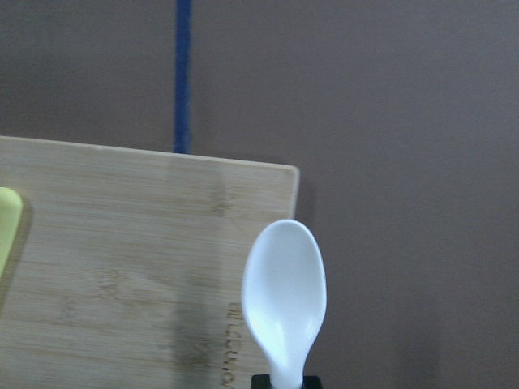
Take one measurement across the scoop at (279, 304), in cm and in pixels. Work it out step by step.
Actual size ≈ 3.5 cm
Edge pixels: (242, 304), (325, 304)
Size in the image = 325 − 242 = 83 px
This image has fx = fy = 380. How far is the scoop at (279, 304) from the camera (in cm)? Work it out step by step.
Distance = focal length × actual size / size in the image = 380 × 3.5 / 83 = 16.0 cm
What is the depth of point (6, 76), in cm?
26.4
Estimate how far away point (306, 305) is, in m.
0.157
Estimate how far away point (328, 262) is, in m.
0.256
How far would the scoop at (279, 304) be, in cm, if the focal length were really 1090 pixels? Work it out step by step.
Distance = focal length × actual size / size in the image = 1090 × 3.5 / 83 = 46.0 cm
